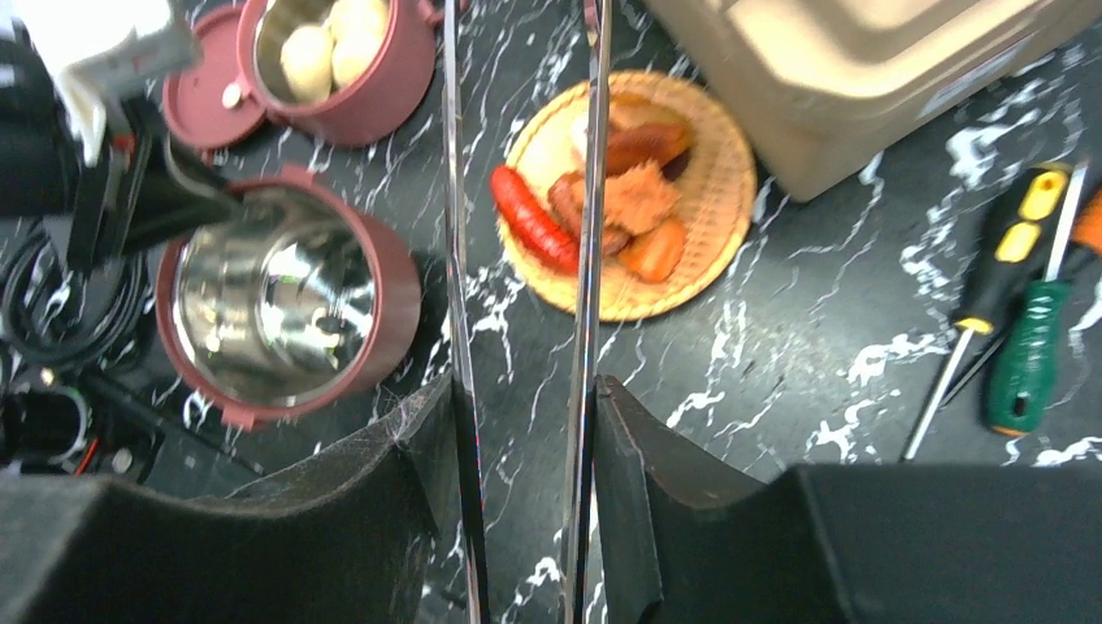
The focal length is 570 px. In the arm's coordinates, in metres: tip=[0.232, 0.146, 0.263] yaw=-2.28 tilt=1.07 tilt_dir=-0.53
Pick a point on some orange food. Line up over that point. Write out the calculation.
Orange food: pixel (653, 254)
Spot straight below the gripper: (649, 401)
Offset right in the picture ≈ 0.010 m
Offset up in the picture ≈ 0.094 m
Picture right, in the arm's axes = (cos(yaw), sin(yaw)) = (cos(-2.28), sin(-2.28)) = (-0.651, -0.759)
Picture up, in the arm's axes = (-sin(yaw), cos(yaw)) = (0.759, -0.651)
Move = offset right * picture right + offset up * picture up = 0.010 * (-0.651, -0.759) + 0.094 * (0.759, -0.651) = (0.065, -0.069) m
New position = tip + move = (0.232, 0.146) + (0.065, -0.069) = (0.297, 0.077) m
Length of the move = sqrt(0.065^2 + (-0.069)^2) = 0.095 m
Lined up to begin with (within 0.02 m)? 0.095 >= 0.02, so no
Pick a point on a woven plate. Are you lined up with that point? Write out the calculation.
Woven plate: pixel (717, 182)
Spot straight below the gripper: (649, 401)
Offset right in the picture ≈ 0.054 m
Offset up in the picture ≈ 0.145 m
Picture right, in the arm's axes = (cos(yaw), sin(yaw)) = (cos(-2.28), sin(-2.28)) = (-0.651, -0.759)
Picture up, in the arm's axes = (-sin(yaw), cos(yaw)) = (0.759, -0.651)
Move = offset right * picture right + offset up * picture up = 0.054 * (-0.651, -0.759) + 0.145 * (0.759, -0.651) = (0.075, -0.135) m
New position = tip + move = (0.232, 0.146) + (0.075, -0.135) = (0.307, 0.011) m
Length of the move = sqrt(0.075^2 + (-0.135)^2) = 0.154 m
Lined up (within 0.02 m)? 0.154 >= 0.02, so no
